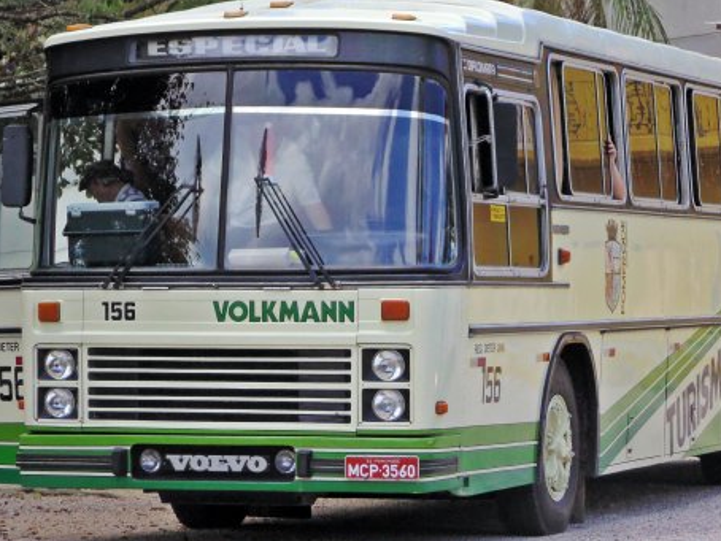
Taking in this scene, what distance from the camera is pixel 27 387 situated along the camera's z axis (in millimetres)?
13365

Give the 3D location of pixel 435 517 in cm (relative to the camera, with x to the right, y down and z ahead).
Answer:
(49, 161, 1571)

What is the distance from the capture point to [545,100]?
14.4 m

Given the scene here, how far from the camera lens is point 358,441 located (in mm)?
12631

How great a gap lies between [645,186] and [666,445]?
1.82 m

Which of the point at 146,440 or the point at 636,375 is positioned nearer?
the point at 146,440

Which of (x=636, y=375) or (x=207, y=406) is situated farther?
(x=636, y=375)

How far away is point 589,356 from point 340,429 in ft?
8.47

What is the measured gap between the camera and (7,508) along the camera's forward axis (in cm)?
1647

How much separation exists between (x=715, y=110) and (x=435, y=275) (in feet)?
18.0

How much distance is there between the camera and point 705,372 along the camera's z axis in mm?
17175

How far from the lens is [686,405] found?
1677 cm

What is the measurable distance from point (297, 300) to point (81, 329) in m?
1.30

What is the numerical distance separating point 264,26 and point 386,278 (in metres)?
1.60

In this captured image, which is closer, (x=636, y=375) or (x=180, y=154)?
(x=180, y=154)

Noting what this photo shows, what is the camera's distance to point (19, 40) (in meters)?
18.5

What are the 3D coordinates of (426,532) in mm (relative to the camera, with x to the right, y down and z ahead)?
(397, 1578, 14546)

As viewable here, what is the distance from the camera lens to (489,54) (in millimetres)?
13571

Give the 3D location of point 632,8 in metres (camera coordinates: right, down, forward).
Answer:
(3.60, -3.46, 31.98)

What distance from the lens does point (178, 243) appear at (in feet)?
42.7

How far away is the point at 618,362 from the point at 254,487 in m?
3.35
